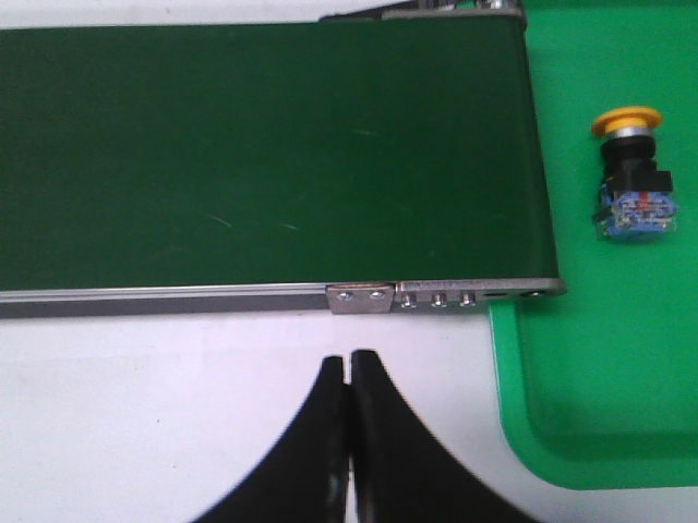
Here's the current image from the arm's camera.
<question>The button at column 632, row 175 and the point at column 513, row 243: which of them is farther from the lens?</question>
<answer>the button at column 632, row 175</answer>
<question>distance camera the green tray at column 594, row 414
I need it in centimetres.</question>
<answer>30.2 centimetres</answer>
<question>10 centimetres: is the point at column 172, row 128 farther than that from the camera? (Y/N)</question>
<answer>Y</answer>
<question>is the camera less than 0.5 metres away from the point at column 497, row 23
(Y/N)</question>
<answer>Y</answer>
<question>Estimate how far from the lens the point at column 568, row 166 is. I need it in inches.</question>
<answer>13.6 inches</answer>
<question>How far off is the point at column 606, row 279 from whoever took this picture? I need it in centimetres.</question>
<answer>32.3 centimetres</answer>
